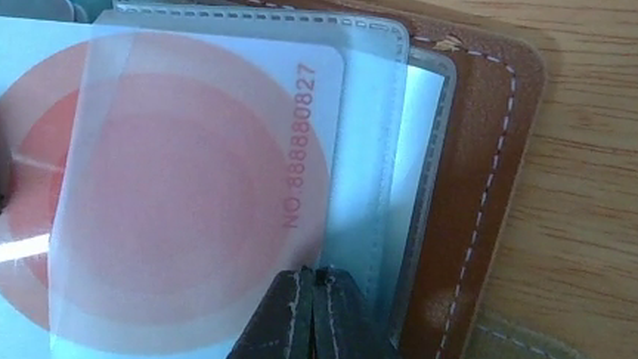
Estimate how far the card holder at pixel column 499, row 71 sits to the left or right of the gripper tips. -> Estimate: 2.6 cm to the right.
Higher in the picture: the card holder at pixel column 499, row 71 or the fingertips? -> In the picture, the card holder at pixel column 499, row 71 appears higher than the fingertips.
